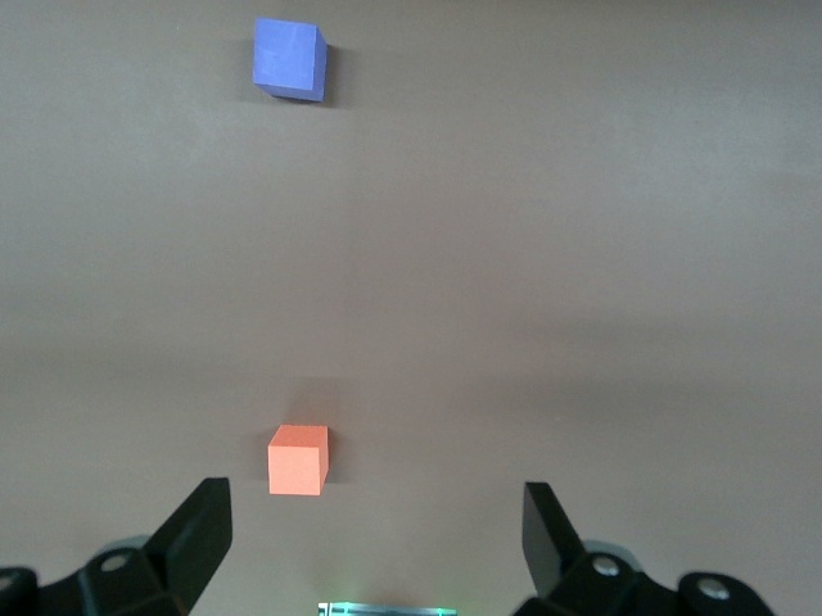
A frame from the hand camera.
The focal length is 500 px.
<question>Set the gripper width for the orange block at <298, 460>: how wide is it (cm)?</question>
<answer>Approx. 7.4 cm.</answer>
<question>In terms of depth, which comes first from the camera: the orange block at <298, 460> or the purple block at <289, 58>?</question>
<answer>The purple block.</answer>
